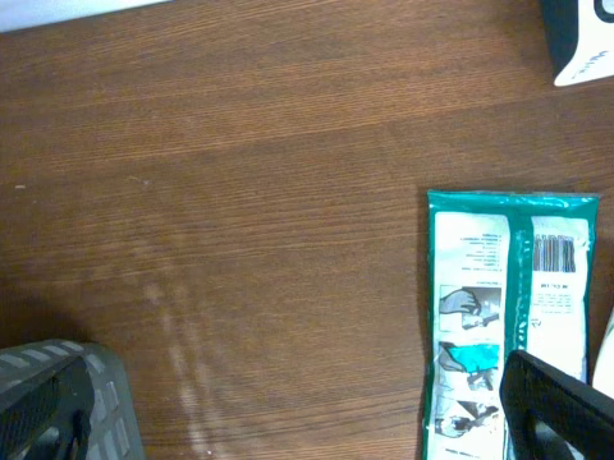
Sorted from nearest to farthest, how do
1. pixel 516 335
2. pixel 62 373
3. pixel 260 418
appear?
pixel 62 373 → pixel 516 335 → pixel 260 418

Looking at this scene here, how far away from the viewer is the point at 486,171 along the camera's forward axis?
0.372 metres

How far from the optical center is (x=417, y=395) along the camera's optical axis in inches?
14.40

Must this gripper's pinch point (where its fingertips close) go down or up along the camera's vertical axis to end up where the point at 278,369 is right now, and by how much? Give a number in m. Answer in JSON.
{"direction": "down", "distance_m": 0.092}

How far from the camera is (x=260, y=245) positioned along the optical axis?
378mm

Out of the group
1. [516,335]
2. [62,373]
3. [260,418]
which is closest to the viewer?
[62,373]

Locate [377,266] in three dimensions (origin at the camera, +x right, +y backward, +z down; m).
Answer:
(0.063, -0.372, 0.032)

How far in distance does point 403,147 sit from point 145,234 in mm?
250

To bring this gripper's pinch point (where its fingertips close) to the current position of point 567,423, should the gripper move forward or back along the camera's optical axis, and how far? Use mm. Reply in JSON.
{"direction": "back", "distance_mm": 21}

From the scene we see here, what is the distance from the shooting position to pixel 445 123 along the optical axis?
0.375 m

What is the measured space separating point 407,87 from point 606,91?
6.90 inches

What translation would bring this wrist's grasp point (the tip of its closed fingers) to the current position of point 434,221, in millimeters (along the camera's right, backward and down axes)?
(112, -263, -41)

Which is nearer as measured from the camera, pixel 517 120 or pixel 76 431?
pixel 76 431

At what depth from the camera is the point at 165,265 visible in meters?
0.381

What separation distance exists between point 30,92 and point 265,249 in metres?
0.276

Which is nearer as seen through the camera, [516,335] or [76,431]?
[76,431]

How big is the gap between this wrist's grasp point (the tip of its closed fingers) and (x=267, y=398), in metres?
0.302

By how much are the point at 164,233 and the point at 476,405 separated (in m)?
0.310

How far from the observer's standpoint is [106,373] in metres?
0.332

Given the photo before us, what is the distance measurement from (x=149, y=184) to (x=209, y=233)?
0.074 m

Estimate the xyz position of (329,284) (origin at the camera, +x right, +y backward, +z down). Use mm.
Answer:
(20, -373, 49)

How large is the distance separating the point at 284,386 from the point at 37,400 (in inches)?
12.51

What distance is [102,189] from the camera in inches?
15.23

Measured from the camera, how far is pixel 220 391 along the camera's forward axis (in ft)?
1.227

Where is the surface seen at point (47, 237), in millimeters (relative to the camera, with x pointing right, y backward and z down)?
(-246, -387, 7)

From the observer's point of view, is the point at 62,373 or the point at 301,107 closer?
the point at 62,373

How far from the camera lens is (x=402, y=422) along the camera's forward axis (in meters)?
0.366
